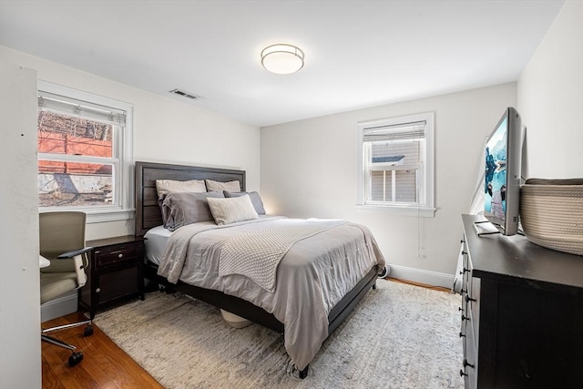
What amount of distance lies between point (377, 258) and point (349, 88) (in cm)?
202

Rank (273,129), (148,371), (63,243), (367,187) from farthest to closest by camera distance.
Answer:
(273,129) → (367,187) → (63,243) → (148,371)

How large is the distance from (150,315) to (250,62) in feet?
8.57

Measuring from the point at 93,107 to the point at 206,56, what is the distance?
57.7 inches

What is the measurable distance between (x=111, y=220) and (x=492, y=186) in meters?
3.52

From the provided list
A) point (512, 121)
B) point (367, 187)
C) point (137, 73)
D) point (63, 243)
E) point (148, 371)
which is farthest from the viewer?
point (367, 187)

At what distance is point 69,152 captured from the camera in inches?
100

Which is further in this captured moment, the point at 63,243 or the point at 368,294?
the point at 368,294

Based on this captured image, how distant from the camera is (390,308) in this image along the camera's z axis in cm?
254

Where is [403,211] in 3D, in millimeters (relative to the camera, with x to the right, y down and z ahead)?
(1518, 235, 3354)

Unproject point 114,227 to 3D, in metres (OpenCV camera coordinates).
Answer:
(-2.05, 0.38, 2.85)

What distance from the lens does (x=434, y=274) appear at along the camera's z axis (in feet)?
10.3

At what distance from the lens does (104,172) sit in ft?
9.23

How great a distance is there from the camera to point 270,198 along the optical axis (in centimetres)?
468

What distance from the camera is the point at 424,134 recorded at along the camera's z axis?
323 cm

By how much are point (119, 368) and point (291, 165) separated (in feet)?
11.2

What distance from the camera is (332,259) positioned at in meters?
1.97

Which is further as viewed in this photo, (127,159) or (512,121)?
(127,159)

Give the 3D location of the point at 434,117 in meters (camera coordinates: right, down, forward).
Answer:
(1.81, -0.98, 3.13)

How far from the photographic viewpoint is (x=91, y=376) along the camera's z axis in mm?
1646

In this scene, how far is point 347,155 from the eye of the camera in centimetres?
379

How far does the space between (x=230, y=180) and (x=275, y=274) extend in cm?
264

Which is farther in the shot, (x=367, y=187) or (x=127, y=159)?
(x=367, y=187)
